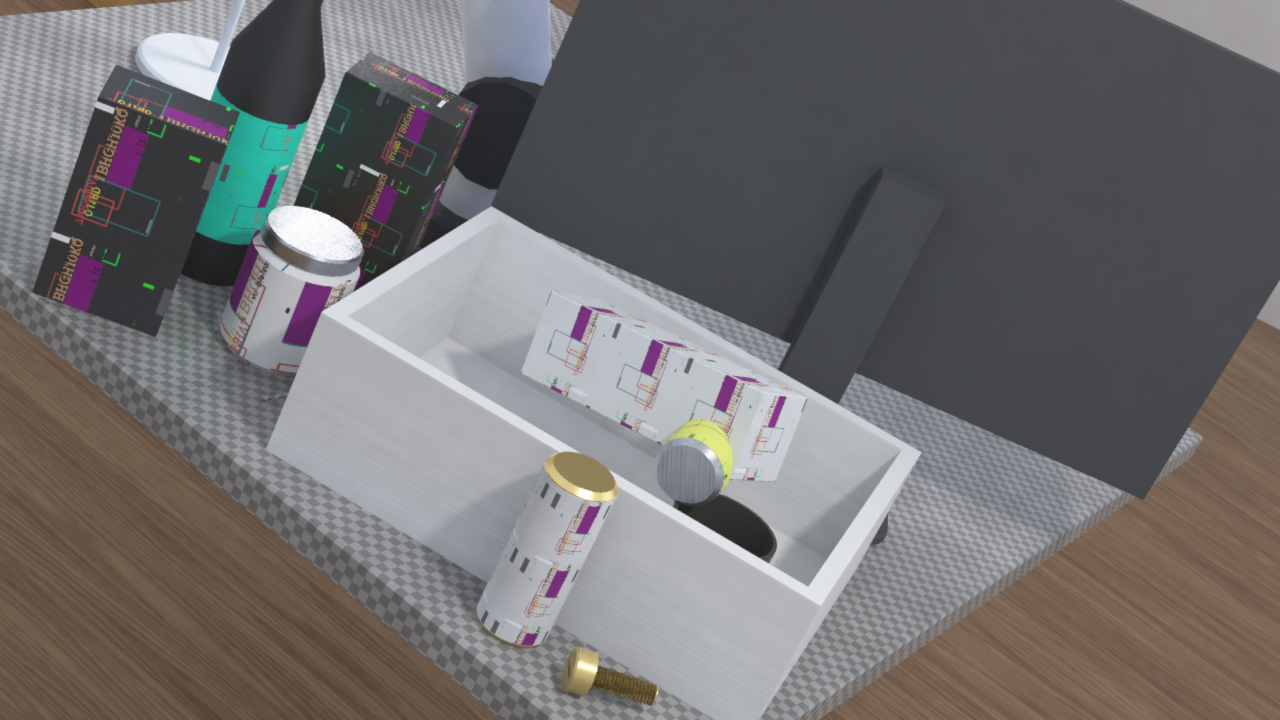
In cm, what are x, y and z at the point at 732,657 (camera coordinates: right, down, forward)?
(6.3, 20.4, 155.5)

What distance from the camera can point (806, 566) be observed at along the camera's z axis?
5.922 feet

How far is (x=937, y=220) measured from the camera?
6.034 feet

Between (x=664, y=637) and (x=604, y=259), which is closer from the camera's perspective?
(x=664, y=637)

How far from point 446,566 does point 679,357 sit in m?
0.231

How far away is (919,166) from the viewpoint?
5.976ft

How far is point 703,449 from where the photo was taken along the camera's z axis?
1614 millimetres

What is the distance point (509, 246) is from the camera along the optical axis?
1.838m

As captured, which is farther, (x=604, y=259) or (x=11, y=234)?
(x=604, y=259)

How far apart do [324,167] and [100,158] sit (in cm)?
26.0

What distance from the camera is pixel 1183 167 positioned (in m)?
1.798

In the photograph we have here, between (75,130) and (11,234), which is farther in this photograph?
(75,130)

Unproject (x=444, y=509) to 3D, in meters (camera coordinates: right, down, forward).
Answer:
(-0.137, 0.105, 1.597)

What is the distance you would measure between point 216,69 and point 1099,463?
88.1 centimetres

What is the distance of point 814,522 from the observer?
1822 mm

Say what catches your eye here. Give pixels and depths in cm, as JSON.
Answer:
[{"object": "jar", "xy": [288, 286], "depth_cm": 168.5}, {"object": "monitor", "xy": [931, 199], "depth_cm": 180.4}]

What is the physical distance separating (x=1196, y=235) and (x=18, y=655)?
1293mm

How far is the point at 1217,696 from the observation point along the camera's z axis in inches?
133.79
